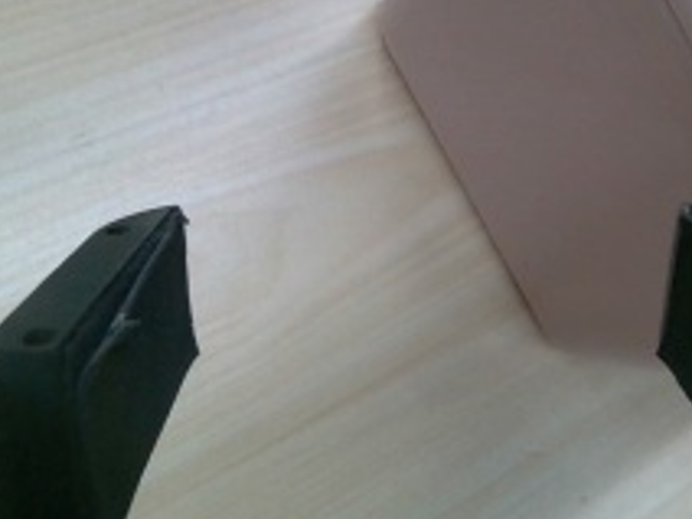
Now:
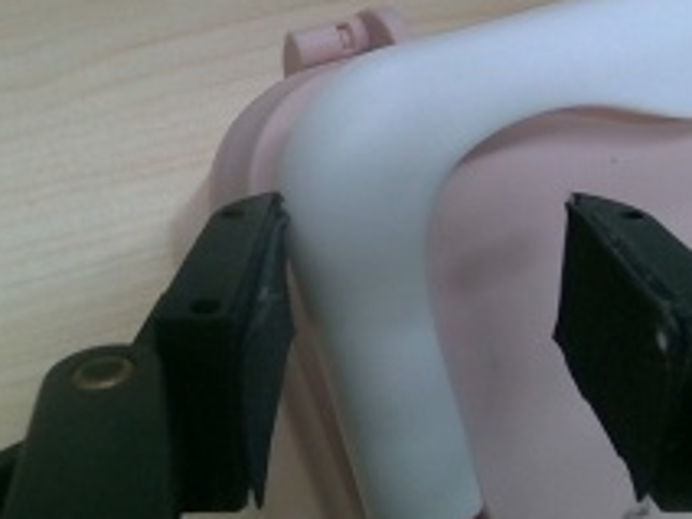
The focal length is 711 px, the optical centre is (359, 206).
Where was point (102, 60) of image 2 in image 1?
out of view
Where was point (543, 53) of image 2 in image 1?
out of view
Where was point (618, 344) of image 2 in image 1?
on the gripper
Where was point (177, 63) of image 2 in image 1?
out of view
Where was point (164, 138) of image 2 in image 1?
out of view
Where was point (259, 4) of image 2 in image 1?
out of view
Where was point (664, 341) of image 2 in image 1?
on the gripper
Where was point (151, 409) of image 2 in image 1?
on the gripper
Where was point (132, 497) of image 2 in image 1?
on the gripper
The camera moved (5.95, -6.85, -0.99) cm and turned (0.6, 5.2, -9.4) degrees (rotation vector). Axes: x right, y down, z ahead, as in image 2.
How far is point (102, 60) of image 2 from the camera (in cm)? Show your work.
Match in image 1: out of view, so can't triangulate
Estimated depth ≈ 25.3 cm
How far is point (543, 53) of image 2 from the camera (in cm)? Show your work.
Match in image 1: out of view, so can't triangulate
Estimated depth ≈ 11.0 cm
